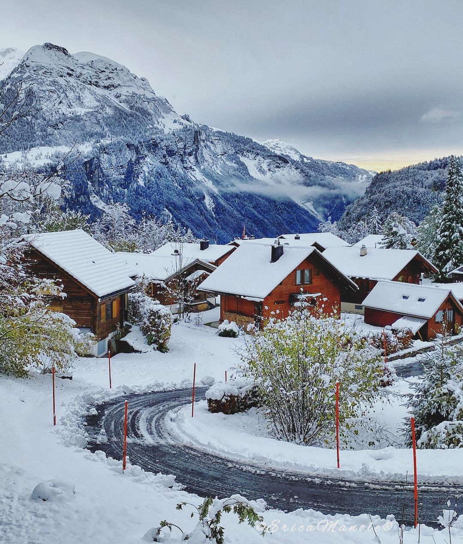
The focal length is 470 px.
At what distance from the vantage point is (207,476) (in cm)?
1203

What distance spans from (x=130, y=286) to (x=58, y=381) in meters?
11.8

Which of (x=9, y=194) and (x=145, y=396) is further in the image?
(x=145, y=396)

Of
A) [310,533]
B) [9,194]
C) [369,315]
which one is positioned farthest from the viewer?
[369,315]

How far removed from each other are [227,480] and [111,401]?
935 centimetres

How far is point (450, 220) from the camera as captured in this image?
58.1m

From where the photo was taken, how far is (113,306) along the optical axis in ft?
103

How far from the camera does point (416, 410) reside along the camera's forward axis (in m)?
15.1

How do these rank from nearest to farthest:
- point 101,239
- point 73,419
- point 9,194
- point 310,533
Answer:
1. point 9,194
2. point 310,533
3. point 73,419
4. point 101,239

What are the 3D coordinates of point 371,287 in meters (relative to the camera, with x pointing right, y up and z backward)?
(14.30, -1.58, -47.62)

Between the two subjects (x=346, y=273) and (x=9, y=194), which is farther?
(x=346, y=273)

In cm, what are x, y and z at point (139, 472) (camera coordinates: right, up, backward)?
(-233, -509, -1184)

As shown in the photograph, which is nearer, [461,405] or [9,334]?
[461,405]

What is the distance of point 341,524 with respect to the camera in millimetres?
9109

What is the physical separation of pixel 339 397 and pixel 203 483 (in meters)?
5.04

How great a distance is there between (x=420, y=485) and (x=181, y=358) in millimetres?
19090

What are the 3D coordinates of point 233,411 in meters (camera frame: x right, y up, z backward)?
(0.09, -5.24, -17.48)

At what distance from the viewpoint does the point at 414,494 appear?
9727mm

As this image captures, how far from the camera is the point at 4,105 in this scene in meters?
8.37

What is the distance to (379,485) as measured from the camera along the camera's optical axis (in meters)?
11.3

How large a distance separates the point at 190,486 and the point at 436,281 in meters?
55.3

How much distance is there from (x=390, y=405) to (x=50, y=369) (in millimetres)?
15167

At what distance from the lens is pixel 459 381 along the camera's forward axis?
1423 cm
